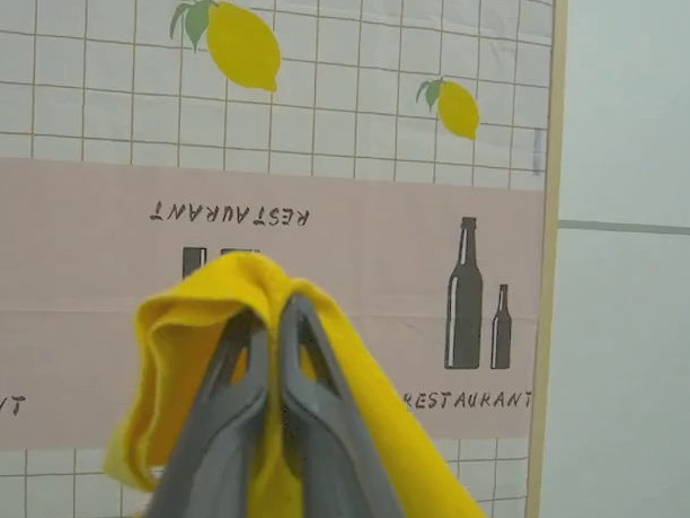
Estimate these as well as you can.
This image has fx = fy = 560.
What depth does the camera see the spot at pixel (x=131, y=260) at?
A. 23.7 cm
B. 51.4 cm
B
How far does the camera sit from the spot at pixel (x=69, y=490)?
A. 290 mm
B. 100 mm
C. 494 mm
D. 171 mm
C
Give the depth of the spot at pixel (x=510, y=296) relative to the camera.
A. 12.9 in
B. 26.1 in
B
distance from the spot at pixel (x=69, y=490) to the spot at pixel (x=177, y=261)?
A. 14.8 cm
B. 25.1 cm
B
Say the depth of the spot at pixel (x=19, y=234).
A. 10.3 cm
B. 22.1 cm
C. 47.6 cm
C
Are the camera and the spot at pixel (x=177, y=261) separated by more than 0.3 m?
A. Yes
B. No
A
